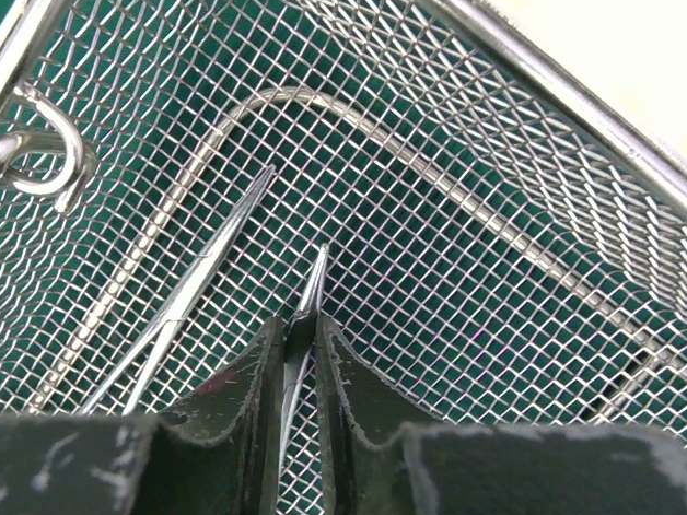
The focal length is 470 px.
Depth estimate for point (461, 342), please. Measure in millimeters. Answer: Roughly 155 mm
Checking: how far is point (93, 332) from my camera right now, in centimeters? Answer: Roughly 15.1 cm
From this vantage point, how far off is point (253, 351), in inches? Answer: Roughly 4.3 in
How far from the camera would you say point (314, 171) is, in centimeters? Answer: Roughly 14.4 cm
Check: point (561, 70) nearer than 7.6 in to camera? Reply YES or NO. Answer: YES
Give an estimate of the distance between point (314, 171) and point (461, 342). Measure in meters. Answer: Roughly 0.072 m
